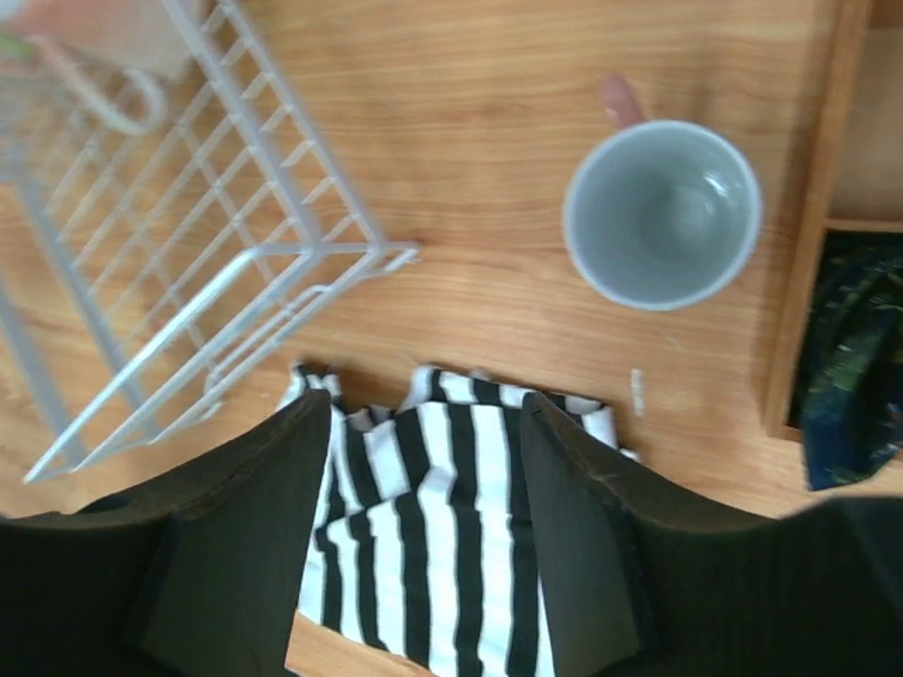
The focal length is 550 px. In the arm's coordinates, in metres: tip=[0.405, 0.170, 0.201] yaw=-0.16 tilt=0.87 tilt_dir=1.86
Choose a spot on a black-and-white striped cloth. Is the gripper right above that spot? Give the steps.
Black-and-white striped cloth: pixel (421, 567)
Spot straight below the gripper: (584, 340)
Offset right in the image ≈ -0.103 m
Offset up in the image ≈ -0.157 m
Image right, in the arm's axes = (cos(yaw), sin(yaw)) = (cos(-0.16), sin(-0.16)) = (0.987, -0.159)
Image up, in the arm's axes = (-sin(yaw), cos(yaw)) = (0.159, 0.987)
Move = offset right × image right + offset up × image up = -0.103 × (0.987, -0.159) + (-0.157) × (0.159, 0.987) = (-0.127, -0.139) m
Goal = tip + move = (0.405, 0.170) + (-0.127, -0.139) = (0.278, 0.031) m
Distance to move = √((-0.127)² + (-0.139)²) = 0.188 m
Lined up (within 0.02 m)? 0.188 ≥ 0.02, so no
